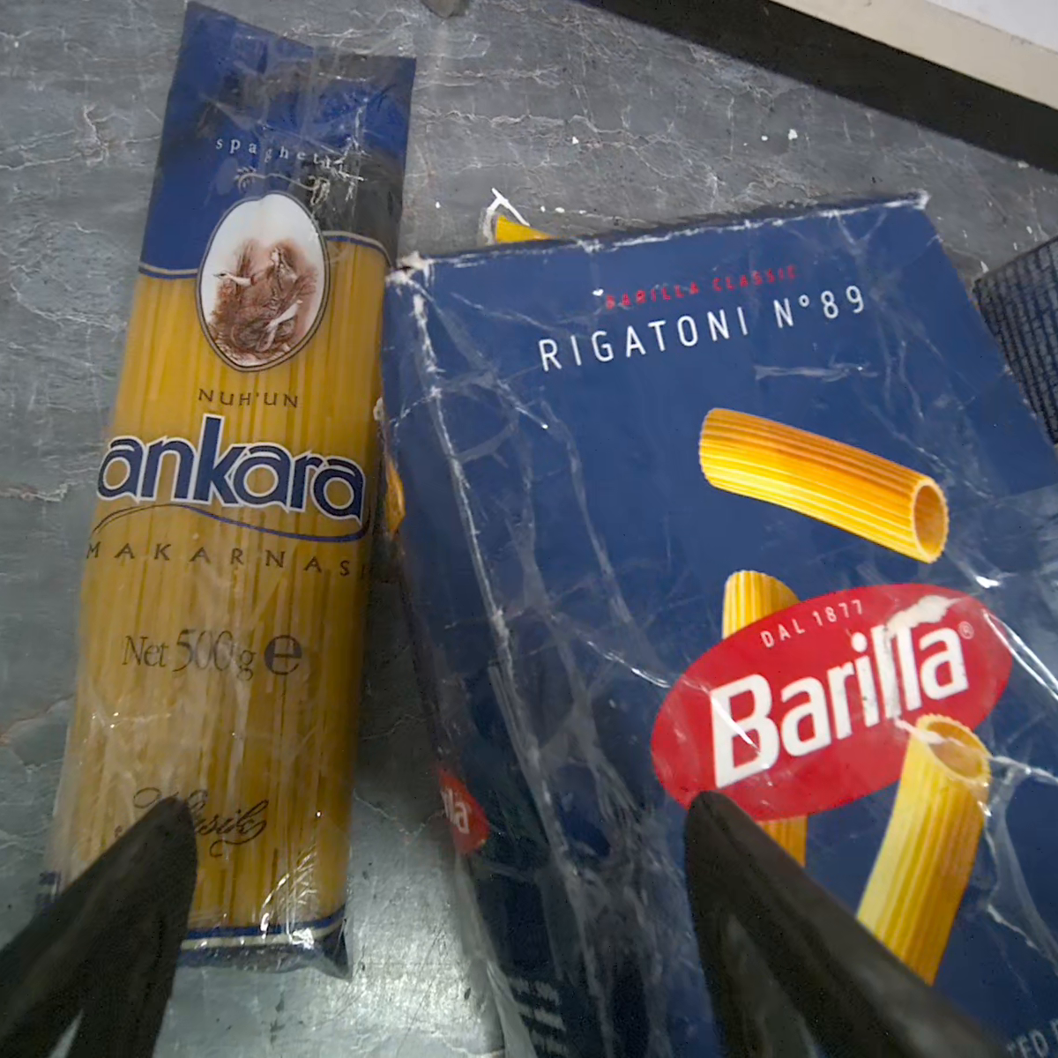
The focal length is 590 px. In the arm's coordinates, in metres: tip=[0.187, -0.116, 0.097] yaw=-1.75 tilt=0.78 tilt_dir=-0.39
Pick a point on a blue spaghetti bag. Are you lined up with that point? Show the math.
Blue spaghetti bag: at (229, 512)
Spot straight below the gripper: (376, 774)
Gap right in the image ≈ -0.044 m
Gap up in the image ≈ 0.065 m
Image right, in the arm's axes = (cos(yaw), sin(yaw)) = (cos(-1.75), sin(-1.75)) = (-0.178, -0.984)
Image up, in the arm's axes = (-sin(yaw), cos(yaw)) = (0.984, -0.178)
Move = gap right · image right + gap up · image up = -0.044 · (-0.178, -0.984) + 0.065 · (0.984, -0.178) = (0.072, 0.032) m
New position = tip + move = (0.187, -0.116) + (0.072, 0.032) = (0.259, -0.084) m
Length of the move = √(0.072² + 0.032²) = 0.079 m
Lined up (within 0.02 m)? 0.079 ≥ 0.02, so no
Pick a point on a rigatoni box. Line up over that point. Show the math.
Rigatoni box: at (742, 567)
Spot straight below the gripper: (376, 774)
Gap right in the image ≈ 0.065 m
Gap up in the image ≈ 0.044 m
Image right, in the arm's axes = (cos(yaw), sin(yaw)) = (cos(-1.75), sin(-1.75)) = (-0.178, -0.984)
Image up, in the arm's axes = (-sin(yaw), cos(yaw)) = (0.984, -0.178)
Move = gap right · image right + gap up · image up = 0.065 · (-0.178, -0.984) + 0.044 · (0.984, -0.178) = (0.032, -0.072) m
New position = tip + move = (0.187, -0.116) + (0.032, -0.072) = (0.219, -0.188) m
Length of the move = √(0.032² + (-0.072)²) = 0.079 m
Lined up to begin with (within 0.02 m)? 0.079 ≥ 0.02, so no
